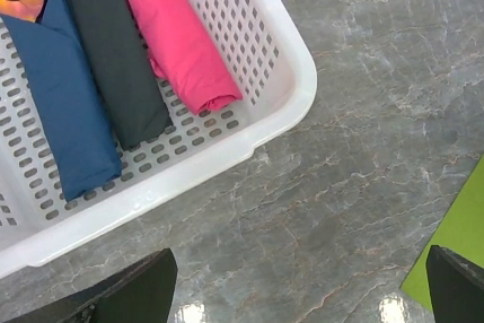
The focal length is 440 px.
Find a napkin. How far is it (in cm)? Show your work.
Position in the image: (182, 51)
Opposite edges: (142, 32), (191, 5)
Apparent size = sqrt((191 - 142)^2 + (32 - 5)^2) = 56 px
Physical size: about 4.5 cm
Depth = focal length * physical size / apparent size = 440 * 4.5 / 56 = 35.4 cm
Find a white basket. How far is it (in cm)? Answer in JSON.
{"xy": [7, 220], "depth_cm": 31.9}
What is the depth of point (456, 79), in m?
0.408
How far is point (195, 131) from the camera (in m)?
0.366
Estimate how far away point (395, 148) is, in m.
0.391
